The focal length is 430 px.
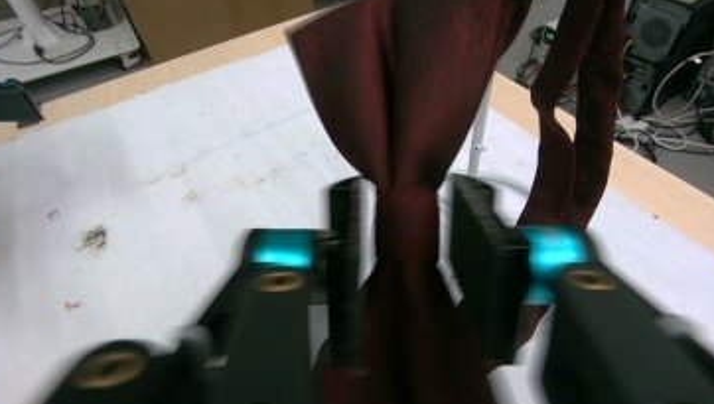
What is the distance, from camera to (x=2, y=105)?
10.80 inches

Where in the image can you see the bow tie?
[409, 89]

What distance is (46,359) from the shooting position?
0.25 metres

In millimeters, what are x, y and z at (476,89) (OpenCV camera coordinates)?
(28, -27, 101)

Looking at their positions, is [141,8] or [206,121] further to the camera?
[141,8]

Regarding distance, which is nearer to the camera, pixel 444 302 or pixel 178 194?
pixel 444 302

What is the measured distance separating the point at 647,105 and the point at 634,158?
123.1 centimetres

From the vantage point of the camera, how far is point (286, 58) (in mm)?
474

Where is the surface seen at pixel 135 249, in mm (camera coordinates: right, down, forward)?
(-157, 34, 306)

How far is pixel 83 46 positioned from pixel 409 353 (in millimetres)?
2210

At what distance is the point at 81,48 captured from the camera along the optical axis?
181.8cm

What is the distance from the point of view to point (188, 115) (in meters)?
0.41

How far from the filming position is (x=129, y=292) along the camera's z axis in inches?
11.09

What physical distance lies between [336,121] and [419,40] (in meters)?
0.03

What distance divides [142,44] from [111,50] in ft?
0.46

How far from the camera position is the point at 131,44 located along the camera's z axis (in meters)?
1.81

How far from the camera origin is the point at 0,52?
1844mm

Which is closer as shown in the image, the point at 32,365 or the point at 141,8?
the point at 32,365
